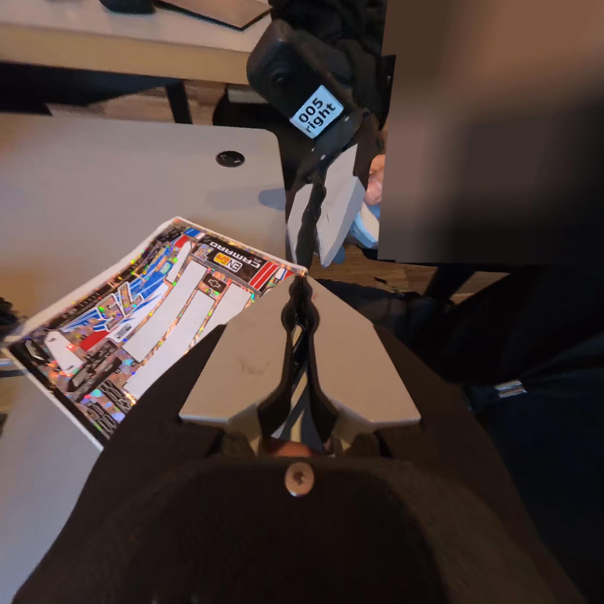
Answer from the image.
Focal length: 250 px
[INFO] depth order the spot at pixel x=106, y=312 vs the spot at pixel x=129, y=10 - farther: the spot at pixel x=129, y=10
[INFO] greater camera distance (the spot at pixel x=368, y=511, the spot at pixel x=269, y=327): the spot at pixel x=269, y=327
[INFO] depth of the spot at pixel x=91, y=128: 12 inches
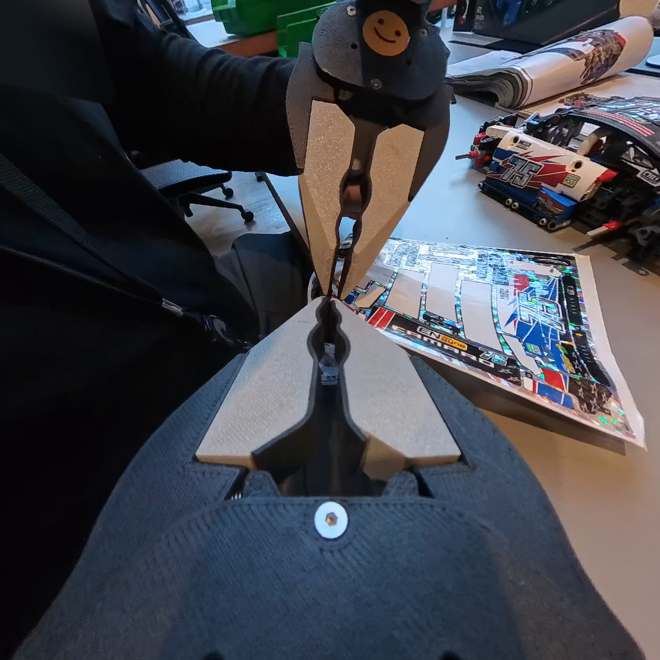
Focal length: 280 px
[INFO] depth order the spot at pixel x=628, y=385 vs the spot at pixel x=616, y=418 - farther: the spot at pixel x=628, y=385
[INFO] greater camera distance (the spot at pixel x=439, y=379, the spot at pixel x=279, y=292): the spot at pixel x=279, y=292
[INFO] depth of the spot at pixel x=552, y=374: 6 inches
